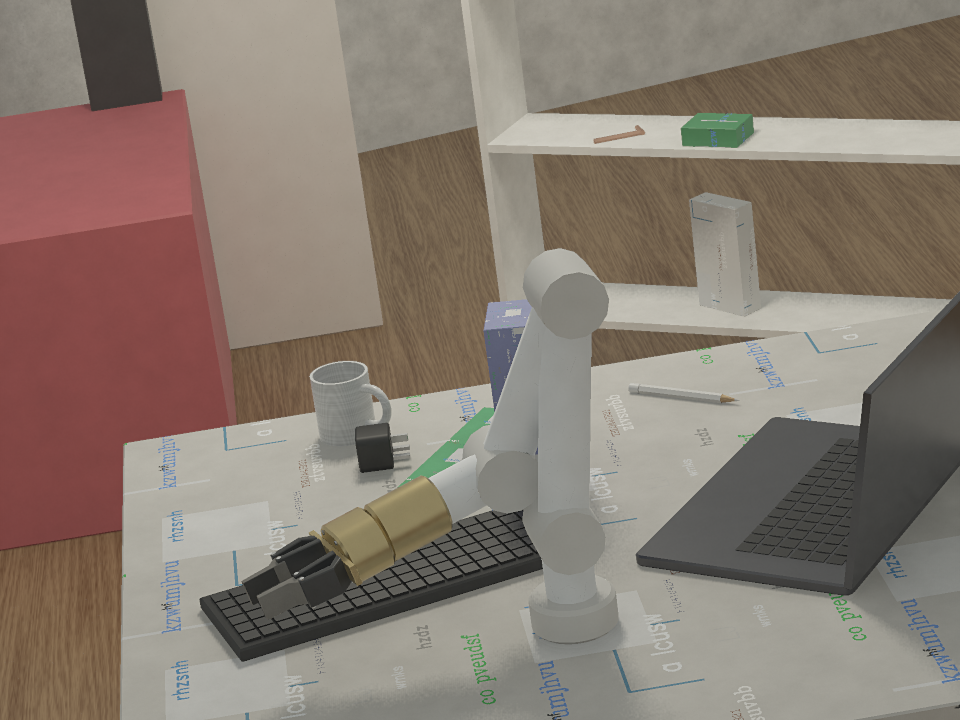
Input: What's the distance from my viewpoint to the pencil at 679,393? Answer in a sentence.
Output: The pencil at 679,393 has a depth from the camera of 2.9 metres.
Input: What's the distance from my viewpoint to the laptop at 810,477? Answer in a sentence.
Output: The laptop at 810,477 has a depth from the camera of 2.7 metres.
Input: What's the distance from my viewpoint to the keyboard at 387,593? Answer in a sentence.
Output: The keyboard at 387,593 has a depth from the camera of 2.5 metres.
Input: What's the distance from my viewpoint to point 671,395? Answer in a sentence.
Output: Point 671,395 has a depth from the camera of 2.9 metres.
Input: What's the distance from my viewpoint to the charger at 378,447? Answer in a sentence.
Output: The charger at 378,447 has a depth from the camera of 2.8 metres.
